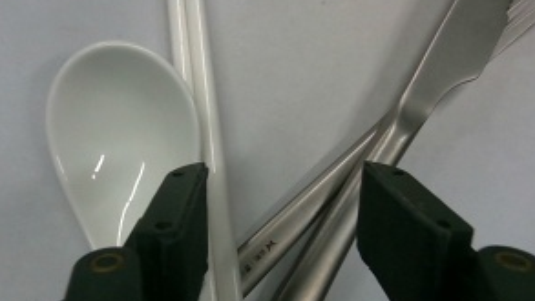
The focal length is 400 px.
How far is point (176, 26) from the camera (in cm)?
13.2
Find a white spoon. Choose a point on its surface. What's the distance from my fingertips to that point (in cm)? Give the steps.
Where the fingertips would meet: pixel (285, 192), depth ~ 11.4 cm
White spoon: pixel (125, 135), depth ~ 12.0 cm
Forward = object depth - fingertip depth = 12.0 - 11.4 = 0.6 cm
Right of the fingertips ~ -4.8 cm
Down from the fingertips ~ -1.7 cm
Total distance = sqrt(forward**2 + right**2 + down**2) = sqrt(0.6**2 + (-4.8)**2 + (-1.7)**2) = 5.1 cm
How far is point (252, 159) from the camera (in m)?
0.14
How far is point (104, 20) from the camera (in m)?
0.13
